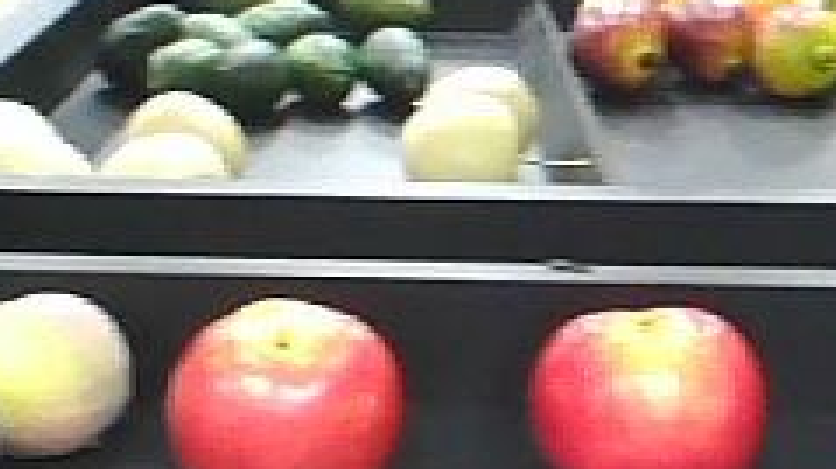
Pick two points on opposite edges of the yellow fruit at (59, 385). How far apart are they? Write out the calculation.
True size ≈ 7.5 cm
Endpoints: (10, 300), (92, 442)
Apparent size = √((92 − 10)² + (442 − 300)²) = 164 px
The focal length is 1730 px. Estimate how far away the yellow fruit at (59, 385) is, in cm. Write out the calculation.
Distance = focal length × true size / apparent size = 1730 × 7.5 / 164 = 79.1 cm
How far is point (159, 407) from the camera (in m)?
0.841
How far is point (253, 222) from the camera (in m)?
0.931
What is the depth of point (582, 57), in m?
1.371
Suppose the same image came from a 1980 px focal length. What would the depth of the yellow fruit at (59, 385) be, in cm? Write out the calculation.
Distance = focal length × true size / apparent size = 1980 × 7.5 / 164 = 90.5 cm
